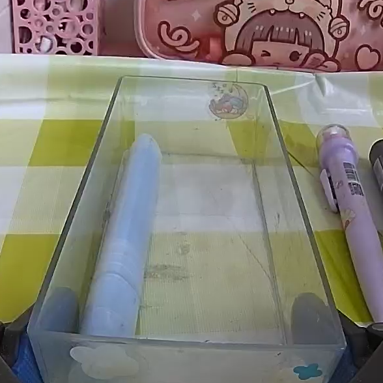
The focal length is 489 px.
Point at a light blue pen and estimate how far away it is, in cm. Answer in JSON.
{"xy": [123, 226], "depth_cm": 18.2}
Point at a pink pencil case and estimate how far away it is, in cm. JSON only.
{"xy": [273, 2], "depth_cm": 33.6}
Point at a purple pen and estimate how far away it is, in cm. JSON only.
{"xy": [358, 226], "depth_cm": 20.0}
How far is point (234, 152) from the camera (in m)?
0.267
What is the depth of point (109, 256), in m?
0.167
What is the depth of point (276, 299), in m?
0.177
